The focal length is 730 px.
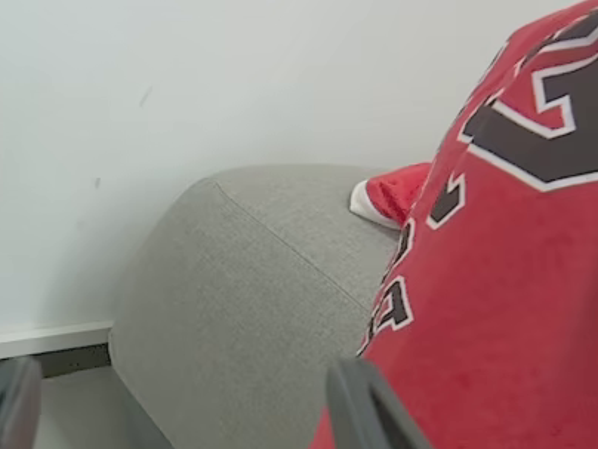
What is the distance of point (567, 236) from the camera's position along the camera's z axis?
9.57 inches

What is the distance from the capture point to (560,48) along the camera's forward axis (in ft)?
0.887

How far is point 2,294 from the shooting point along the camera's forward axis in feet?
2.297

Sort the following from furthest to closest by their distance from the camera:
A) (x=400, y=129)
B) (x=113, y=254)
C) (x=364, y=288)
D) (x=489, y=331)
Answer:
(x=400, y=129)
(x=113, y=254)
(x=364, y=288)
(x=489, y=331)

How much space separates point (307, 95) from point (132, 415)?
428 millimetres

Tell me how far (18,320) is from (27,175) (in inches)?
6.58

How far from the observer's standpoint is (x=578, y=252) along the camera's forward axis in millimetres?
242

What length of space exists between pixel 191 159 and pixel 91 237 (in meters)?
0.142

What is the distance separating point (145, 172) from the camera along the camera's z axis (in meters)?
0.770

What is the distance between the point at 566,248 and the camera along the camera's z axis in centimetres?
24.2

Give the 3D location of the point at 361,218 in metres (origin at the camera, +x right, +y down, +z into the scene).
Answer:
(0.052, -0.004, 0.644)

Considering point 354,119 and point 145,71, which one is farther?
point 354,119

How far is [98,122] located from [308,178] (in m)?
0.207

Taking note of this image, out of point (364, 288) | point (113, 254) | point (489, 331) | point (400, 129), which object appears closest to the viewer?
point (489, 331)

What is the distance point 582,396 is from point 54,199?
0.574 meters

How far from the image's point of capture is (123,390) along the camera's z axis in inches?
27.21

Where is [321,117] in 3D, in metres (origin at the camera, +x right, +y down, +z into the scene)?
(0.024, -0.126, 0.929)

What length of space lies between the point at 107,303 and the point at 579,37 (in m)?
0.644

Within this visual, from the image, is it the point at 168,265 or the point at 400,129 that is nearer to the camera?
the point at 168,265

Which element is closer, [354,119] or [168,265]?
[168,265]

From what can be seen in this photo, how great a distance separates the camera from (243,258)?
609 millimetres

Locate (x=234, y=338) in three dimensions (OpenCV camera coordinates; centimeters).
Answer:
(-5.2, 9.3, 59.0)

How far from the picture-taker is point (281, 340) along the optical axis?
56.5 centimetres
